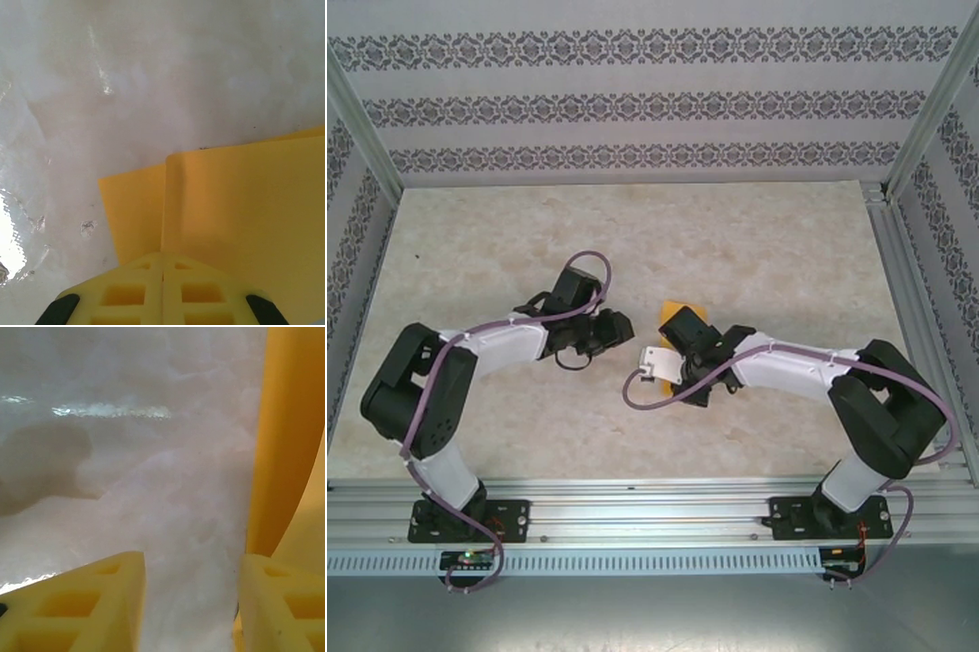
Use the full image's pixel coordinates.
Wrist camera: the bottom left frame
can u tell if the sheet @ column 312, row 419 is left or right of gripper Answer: right
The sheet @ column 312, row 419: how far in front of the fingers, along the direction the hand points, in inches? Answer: 4.2 in
